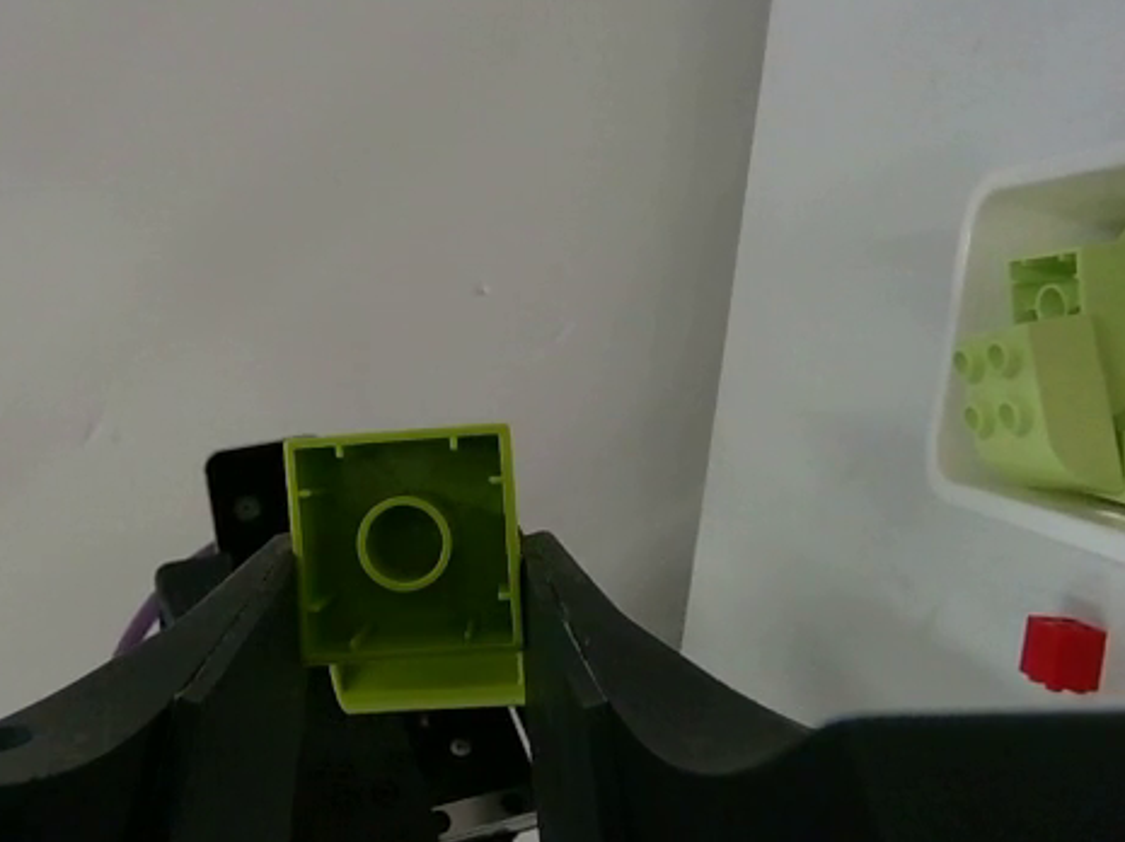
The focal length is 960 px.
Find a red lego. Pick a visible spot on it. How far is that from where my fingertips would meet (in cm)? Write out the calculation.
Where the fingertips would meet: at (418, 549), depth ~ 14.9 cm
Red lego: at (1063, 649), depth ~ 29.5 cm
Forward = object depth - fingertip depth = 29.5 - 14.9 = 14.6 cm
Right of the fingertips ~ 19.6 cm
Down from the fingertips ~ 5.1 cm
Distance = sqrt(forward**2 + right**2 + down**2) = sqrt(14.6**2 + 19.6**2 + 5.1**2) = 25.0 cm
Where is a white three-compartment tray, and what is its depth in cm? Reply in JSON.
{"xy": [1068, 202], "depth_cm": 26.0}
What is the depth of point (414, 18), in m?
0.670
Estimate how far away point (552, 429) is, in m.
0.720
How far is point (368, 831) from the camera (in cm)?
23.0
